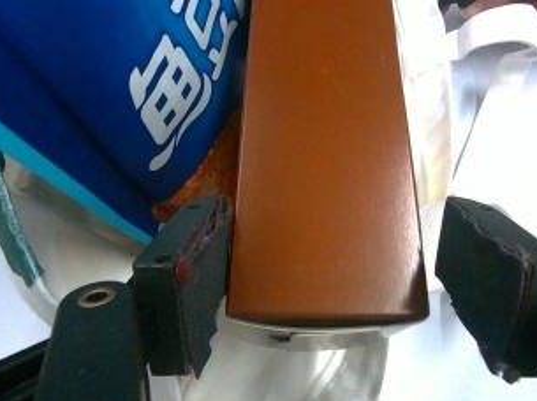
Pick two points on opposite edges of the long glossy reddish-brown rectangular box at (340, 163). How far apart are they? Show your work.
Real size ≈ 5.1 cm
Endpoints: (240, 163), (412, 163)
Size in pixels = 412 - 240 = 172 px
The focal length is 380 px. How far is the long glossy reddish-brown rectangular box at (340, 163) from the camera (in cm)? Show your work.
Distance from the camera = focal length * real size / size in pixels = 380 * 5.1 / 172 = 11.3 cm
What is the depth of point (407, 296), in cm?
9.4
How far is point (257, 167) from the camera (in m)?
0.112
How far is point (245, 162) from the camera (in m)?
0.113
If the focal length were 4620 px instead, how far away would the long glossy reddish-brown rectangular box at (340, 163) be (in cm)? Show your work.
Distance from the camera = focal length * real size / size in pixels = 4620 * 5.1 / 172 = 137.0 cm
